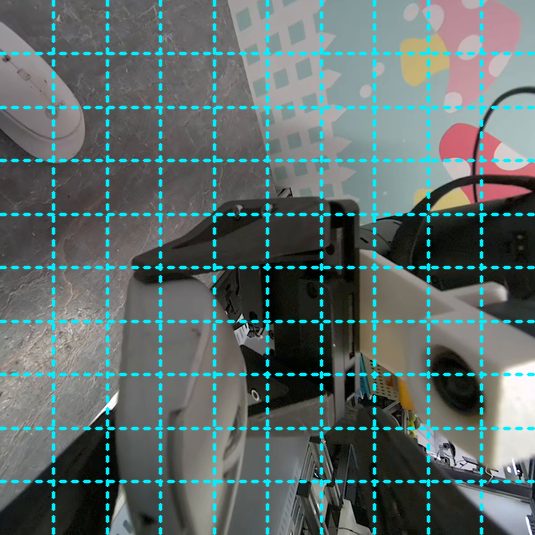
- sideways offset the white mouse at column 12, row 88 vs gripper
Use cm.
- Left 15.7cm
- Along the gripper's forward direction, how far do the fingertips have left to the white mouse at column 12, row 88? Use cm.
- 17.7cm
